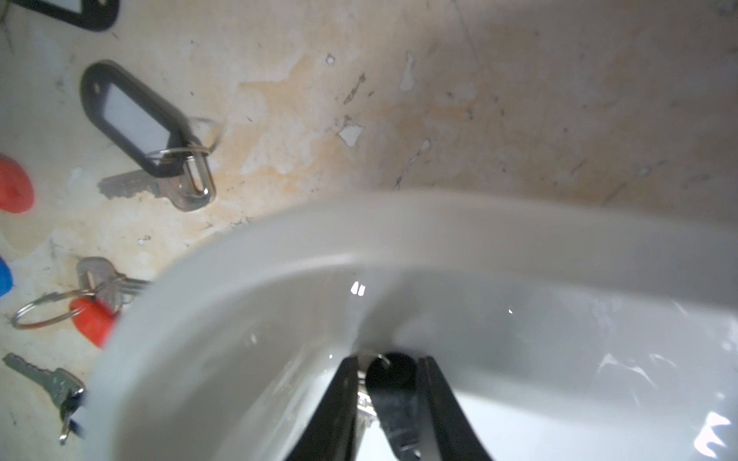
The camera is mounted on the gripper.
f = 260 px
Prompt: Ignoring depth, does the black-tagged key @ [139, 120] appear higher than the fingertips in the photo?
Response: Yes.

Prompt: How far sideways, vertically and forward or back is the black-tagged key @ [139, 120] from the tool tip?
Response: 8.8 cm to the left, 7.8 cm up, 3.8 cm forward.

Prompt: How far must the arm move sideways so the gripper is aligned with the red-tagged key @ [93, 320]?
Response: 13.4 cm to the left.

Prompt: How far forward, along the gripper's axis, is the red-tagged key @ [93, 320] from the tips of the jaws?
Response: 2.6 cm.

